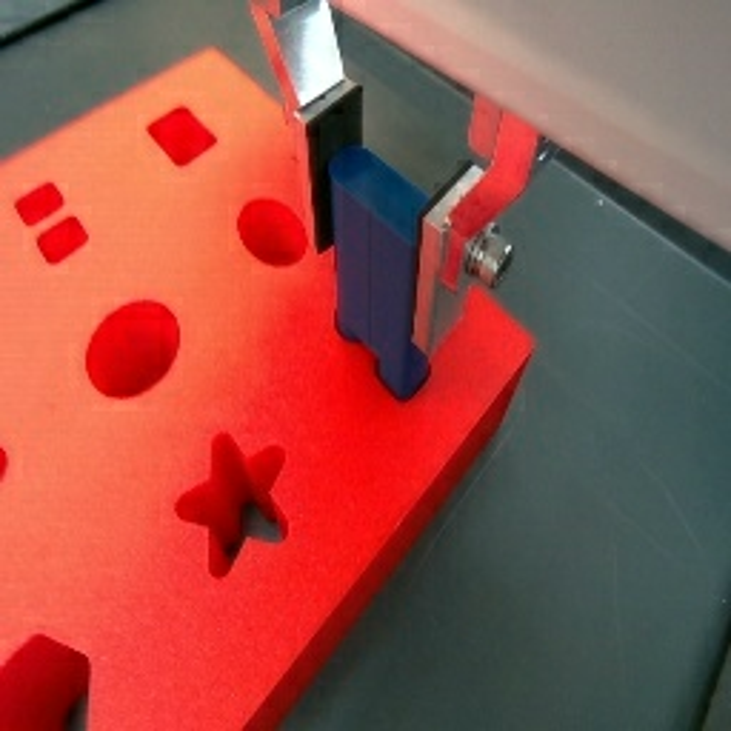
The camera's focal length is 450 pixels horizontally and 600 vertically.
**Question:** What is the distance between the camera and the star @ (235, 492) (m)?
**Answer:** Around 0.182 m

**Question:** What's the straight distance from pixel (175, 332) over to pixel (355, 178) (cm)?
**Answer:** Around 10.1 cm

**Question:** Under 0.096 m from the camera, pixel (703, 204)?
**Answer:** Yep

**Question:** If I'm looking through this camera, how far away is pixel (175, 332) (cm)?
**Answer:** Around 19.0 cm

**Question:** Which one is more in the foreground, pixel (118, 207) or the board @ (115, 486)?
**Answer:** The board @ (115, 486)

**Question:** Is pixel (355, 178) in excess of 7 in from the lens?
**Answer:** Nope

